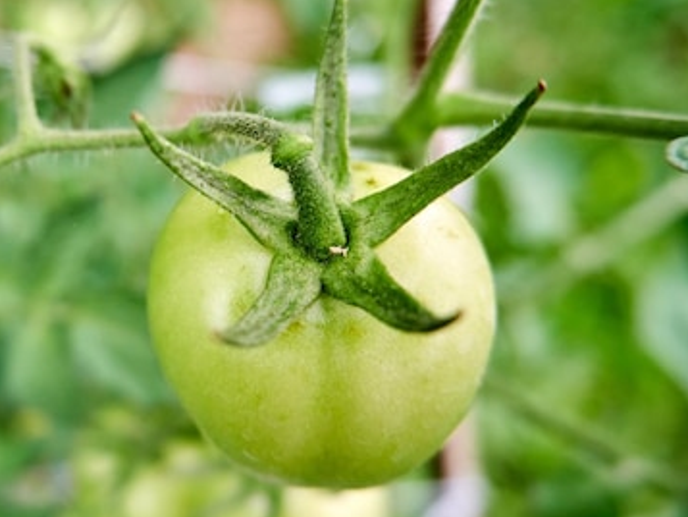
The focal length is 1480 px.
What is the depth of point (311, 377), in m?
0.20
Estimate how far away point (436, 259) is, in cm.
19.7
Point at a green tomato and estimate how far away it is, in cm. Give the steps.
Location: (326, 352)
Endpoints: (149, 313), (480, 371)
Apparent size = √((480 − 149)² + (371 − 313)²) = 336 px
Physical size ≈ 4.5 cm
Distance from the camera = focal length × physical size / apparent size = 1480 × 4.5 / 336 = 19.8 cm
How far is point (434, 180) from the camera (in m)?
0.18
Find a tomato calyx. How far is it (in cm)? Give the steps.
Location: (324, 205)
Endpoints: (170, 170), (517, 132)
Apparent size = √((517 − 170)² + (170 − 132)²) = 349 px
Physical size ≈ 4.4 cm
Distance from the camera = focal length × physical size / apparent size = 1480 × 4.4 / 349 = 18.7 cm
